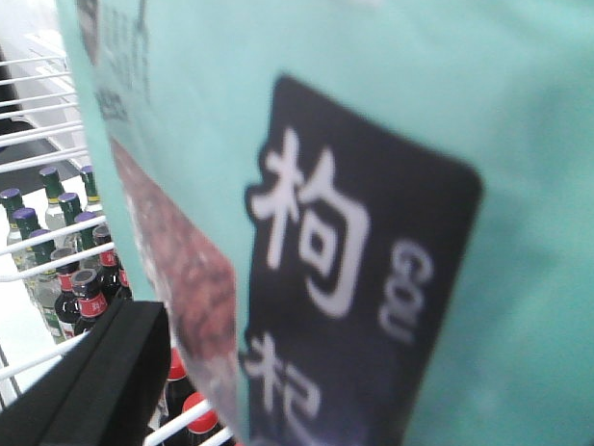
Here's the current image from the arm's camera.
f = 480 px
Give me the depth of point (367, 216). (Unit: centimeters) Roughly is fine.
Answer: 6cm.
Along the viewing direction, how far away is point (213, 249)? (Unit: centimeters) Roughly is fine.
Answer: 10cm.
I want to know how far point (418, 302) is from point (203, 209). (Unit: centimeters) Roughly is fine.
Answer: 5cm.
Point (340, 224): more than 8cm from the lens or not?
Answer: No.
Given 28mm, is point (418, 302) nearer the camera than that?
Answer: No.
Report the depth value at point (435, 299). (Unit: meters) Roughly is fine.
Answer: 0.06m.
